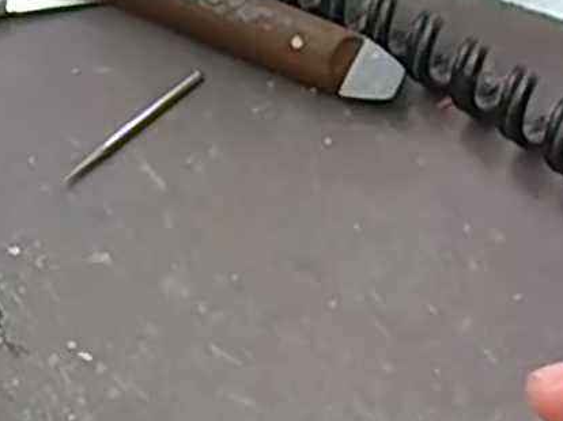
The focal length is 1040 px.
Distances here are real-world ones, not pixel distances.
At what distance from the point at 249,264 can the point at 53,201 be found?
0.05m

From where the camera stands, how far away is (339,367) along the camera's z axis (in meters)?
0.22

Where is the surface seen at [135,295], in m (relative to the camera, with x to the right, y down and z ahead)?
(-0.032, 0.019, 0.228)

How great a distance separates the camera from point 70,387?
0.22m

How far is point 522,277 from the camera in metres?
0.23

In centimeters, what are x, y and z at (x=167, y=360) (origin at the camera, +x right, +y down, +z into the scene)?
(-2.4, 3.2, 22.1)

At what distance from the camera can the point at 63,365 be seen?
8.64 inches

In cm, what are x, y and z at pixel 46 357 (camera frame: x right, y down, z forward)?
(-5.0, 3.1, 22.0)

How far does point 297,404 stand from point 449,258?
48 mm

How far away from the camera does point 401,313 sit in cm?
22.8

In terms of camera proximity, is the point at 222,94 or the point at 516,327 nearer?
the point at 516,327

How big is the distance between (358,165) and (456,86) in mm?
29

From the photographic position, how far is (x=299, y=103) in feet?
0.83

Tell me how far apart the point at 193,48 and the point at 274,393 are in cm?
9.0

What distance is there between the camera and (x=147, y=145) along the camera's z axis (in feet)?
0.81

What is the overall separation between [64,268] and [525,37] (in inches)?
4.82

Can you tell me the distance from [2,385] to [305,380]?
63 mm

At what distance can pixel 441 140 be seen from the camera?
24.8 cm

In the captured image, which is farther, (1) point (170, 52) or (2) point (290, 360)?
(1) point (170, 52)

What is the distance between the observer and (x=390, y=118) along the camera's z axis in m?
0.25

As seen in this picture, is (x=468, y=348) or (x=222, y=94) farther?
(x=222, y=94)
